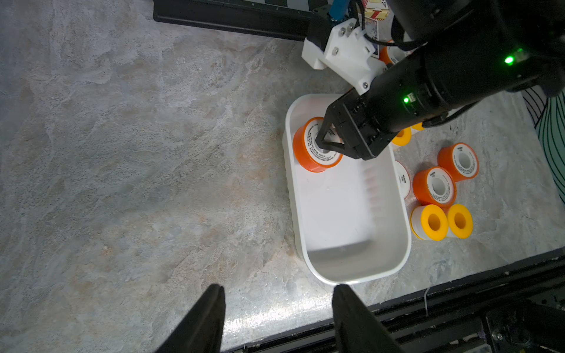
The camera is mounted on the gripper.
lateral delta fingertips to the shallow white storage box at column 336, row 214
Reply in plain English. The off-center distance of the shallow white storage box at column 336, row 214 from the gripper centerline is 9 centimetres right.
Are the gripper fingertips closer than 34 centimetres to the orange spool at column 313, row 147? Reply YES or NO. YES
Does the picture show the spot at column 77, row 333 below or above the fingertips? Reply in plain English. In the picture, the spot at column 77, row 333 is below the fingertips.
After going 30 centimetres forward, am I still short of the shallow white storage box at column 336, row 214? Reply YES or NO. NO
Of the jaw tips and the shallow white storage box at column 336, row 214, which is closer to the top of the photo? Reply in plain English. The shallow white storage box at column 336, row 214 is nearer the top of the photo than the jaw tips.
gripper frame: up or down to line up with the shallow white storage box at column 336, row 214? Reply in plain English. To aim directly at the shallow white storage box at column 336, row 214, the end effector must shift, in its own frame, down.
